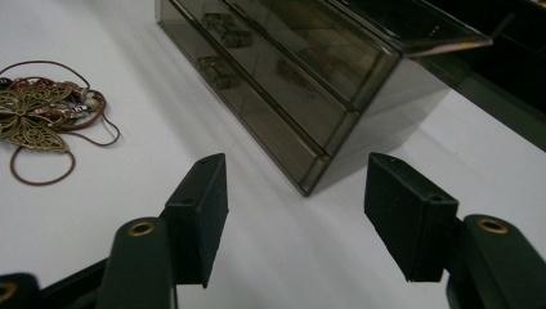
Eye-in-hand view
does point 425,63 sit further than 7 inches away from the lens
No.
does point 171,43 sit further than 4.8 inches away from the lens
Yes.
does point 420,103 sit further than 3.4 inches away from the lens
Yes.
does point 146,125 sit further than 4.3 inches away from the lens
Yes.
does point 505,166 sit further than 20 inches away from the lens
No.
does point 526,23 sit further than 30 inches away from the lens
Yes.
